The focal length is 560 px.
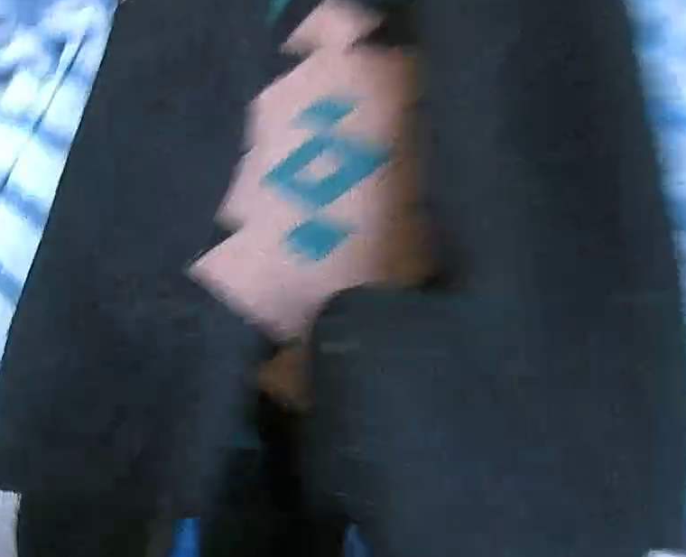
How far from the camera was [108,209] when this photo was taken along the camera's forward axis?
162 mm

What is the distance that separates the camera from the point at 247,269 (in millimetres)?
154

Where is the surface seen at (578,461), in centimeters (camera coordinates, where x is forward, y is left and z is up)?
(11.9, -5.7, -4.1)

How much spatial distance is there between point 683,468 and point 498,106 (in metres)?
0.107

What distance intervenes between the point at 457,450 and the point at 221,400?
0.194ft

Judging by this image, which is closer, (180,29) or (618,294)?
(618,294)

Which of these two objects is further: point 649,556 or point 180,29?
point 180,29

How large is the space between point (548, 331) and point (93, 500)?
12.7 centimetres

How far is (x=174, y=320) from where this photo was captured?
0.480ft

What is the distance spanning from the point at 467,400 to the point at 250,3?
151mm

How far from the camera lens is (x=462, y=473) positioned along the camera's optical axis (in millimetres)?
118

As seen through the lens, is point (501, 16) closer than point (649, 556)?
No

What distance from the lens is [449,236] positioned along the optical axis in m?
0.140

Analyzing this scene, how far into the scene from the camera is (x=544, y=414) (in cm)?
12.4

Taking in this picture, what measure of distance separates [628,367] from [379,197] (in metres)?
0.081

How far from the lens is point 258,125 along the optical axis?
0.171m

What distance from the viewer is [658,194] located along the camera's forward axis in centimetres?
13.5

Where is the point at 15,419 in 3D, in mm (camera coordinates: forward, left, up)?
(139, 95, -39)

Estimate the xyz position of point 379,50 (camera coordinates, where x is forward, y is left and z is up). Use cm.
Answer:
(17.4, -1.4, 7.6)

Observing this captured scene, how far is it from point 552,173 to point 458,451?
0.258ft

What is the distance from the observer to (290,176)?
16.2 cm
